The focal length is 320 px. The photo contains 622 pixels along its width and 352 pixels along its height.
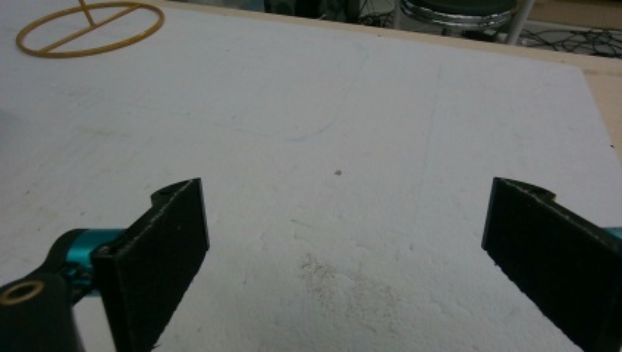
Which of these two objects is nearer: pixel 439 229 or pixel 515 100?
pixel 439 229

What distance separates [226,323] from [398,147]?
0.156 meters

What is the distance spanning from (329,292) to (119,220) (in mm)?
127

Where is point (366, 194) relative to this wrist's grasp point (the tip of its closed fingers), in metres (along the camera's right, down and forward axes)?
(0.025, 0.005, 0.083)

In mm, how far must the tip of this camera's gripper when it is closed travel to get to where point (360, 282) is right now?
66

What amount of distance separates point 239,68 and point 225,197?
0.539 ft

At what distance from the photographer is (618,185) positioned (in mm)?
199

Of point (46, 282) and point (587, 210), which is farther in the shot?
point (587, 210)

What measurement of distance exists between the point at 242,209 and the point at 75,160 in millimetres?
131

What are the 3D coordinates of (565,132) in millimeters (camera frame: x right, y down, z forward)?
(190, -32, 235)

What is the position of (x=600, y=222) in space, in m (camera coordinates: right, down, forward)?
(0.164, 0.026, 0.179)

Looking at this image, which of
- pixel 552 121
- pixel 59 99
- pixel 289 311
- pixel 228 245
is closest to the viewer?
pixel 289 311

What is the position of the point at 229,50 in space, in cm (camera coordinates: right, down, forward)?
(-8.6, -13.2, 33.6)

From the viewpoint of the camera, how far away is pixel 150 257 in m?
0.064

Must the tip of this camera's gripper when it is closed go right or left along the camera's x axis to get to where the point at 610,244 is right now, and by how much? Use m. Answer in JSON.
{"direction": "right", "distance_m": 0.049}

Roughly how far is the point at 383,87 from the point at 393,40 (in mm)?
100

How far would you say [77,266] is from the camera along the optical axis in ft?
0.206

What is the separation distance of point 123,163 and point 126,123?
48mm

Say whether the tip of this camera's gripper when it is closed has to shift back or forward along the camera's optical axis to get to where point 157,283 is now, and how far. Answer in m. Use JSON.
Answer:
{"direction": "back", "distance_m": 0.046}

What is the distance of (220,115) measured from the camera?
0.255 meters

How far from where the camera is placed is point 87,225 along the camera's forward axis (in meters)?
0.182

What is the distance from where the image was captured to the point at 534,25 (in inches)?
72.03

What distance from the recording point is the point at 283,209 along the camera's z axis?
0.620ft

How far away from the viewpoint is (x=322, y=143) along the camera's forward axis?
230mm

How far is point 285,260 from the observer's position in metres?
0.165

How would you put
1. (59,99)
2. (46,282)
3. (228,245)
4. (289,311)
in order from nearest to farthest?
(46,282) → (289,311) → (228,245) → (59,99)

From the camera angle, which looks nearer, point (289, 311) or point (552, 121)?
point (289, 311)
